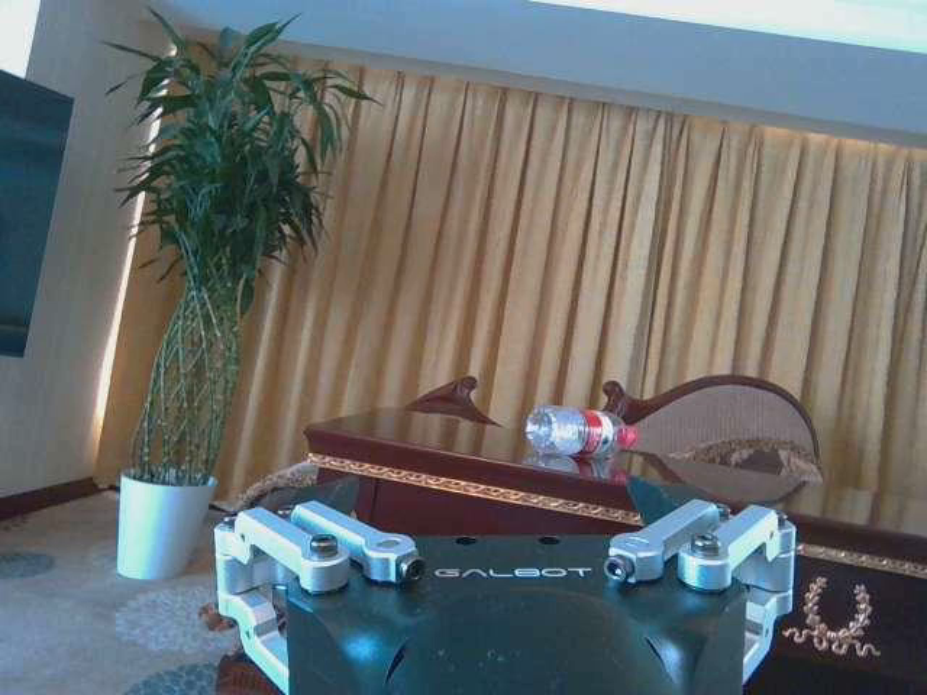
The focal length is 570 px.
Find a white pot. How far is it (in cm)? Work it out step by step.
Position in the image: (162, 517)
Opposite edges: (163, 578), (167, 485)
Span in pixels = sqrt((167 - 163)^2 + (578 - 485)^2) = 93 px
Actual span ≈ 33.9 cm
Depth = focal length * actual span / span in pixels = 570 * 33.9 / 93 = 207.8 cm
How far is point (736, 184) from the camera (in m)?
2.77
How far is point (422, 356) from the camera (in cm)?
278.9
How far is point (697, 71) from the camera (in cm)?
227.3
